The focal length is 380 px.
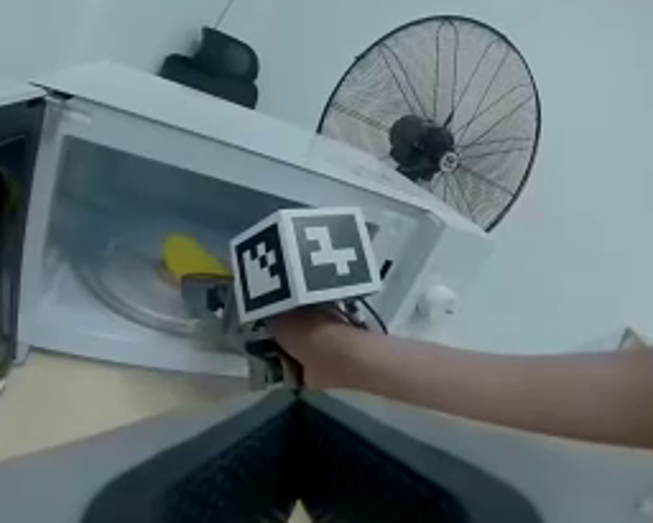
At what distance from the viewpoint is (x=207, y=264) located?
0.42 m

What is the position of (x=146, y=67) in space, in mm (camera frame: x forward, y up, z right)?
(1175, 686, -639)

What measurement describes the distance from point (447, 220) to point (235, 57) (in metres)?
1.36

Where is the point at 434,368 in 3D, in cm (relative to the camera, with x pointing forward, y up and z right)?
(25.4, -7.1, 7.2)

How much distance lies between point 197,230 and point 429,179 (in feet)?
2.54

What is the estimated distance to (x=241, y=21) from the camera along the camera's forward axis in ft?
4.83

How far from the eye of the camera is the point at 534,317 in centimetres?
163.3

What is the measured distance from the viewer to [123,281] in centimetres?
39.3

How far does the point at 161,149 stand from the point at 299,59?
1462 millimetres

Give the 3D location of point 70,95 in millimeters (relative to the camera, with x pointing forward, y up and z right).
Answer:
(212, 109, -173)

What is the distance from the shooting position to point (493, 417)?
233 millimetres

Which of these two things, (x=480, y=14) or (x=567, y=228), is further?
(x=567, y=228)

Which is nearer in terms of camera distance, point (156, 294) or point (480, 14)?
point (156, 294)

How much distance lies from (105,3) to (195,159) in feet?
3.52

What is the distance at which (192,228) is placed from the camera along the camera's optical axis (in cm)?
55.7

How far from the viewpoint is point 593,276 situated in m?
1.53

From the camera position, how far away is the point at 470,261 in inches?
15.28

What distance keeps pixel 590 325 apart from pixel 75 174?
1.96 m

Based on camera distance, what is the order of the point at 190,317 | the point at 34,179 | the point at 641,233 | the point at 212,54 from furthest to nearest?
the point at 641,233, the point at 212,54, the point at 190,317, the point at 34,179

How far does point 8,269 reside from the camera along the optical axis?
22.4 centimetres

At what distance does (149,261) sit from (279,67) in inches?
53.65

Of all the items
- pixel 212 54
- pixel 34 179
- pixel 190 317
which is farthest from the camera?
pixel 212 54

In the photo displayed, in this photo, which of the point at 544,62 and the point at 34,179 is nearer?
the point at 34,179
